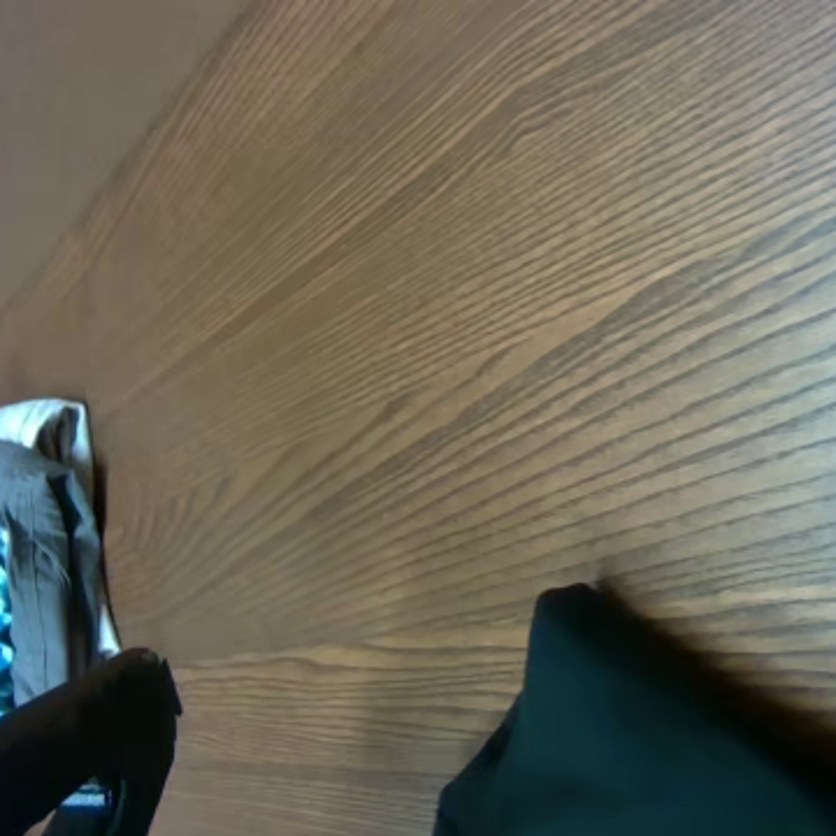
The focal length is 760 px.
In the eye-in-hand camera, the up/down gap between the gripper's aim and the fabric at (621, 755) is 6.3 inches down.
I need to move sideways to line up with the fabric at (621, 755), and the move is 1.4 inches right.
